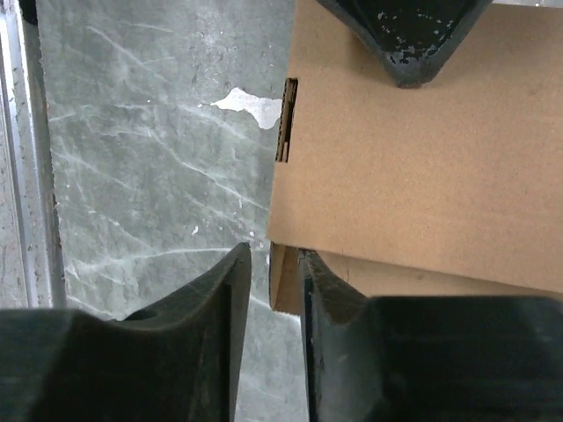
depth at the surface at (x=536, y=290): 126 mm
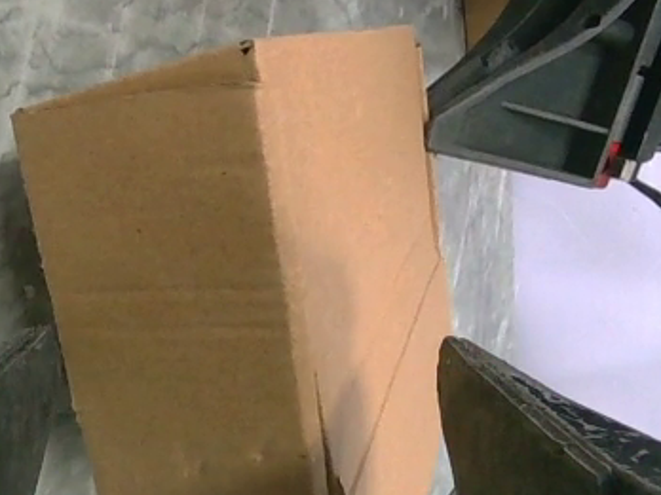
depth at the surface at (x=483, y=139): 309 mm
